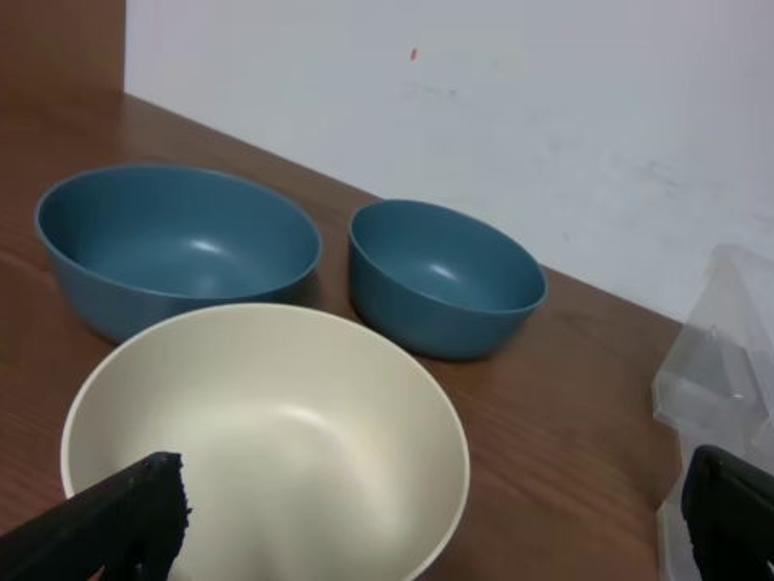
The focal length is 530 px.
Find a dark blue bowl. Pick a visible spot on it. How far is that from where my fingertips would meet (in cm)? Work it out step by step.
Where the fingertips would meet: pixel (419, 477), depth ≈ 9.5 cm
Dark blue bowl: pixel (171, 239), depth ≈ 40.1 cm
Ahead = object depth - fingertip depth = 40.1 - 9.5 = 30.6 cm
Right of the fingertips ≈ -19.4 cm
Down from the fingertips ≈ -7.4 cm
Total distance = sqrt(ahead^2 + right^2 + down^2) = sqrt(30.6^2 + (-19.4)^2 + (-7.4)^2) = 37.0 cm
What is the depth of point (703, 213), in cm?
54.1
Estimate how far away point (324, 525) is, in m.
0.256
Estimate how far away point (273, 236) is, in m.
0.403
